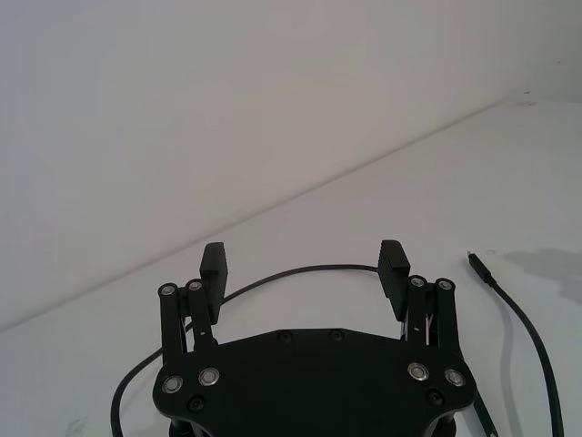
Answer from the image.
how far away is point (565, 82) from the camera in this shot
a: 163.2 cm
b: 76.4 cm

b

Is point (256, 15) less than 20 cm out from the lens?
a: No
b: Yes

a

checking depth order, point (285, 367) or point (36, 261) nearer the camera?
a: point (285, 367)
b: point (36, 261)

a

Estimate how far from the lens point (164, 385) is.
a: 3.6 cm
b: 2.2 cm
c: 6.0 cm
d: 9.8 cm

d

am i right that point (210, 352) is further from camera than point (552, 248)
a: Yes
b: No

b

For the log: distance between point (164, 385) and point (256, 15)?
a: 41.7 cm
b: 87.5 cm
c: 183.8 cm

a

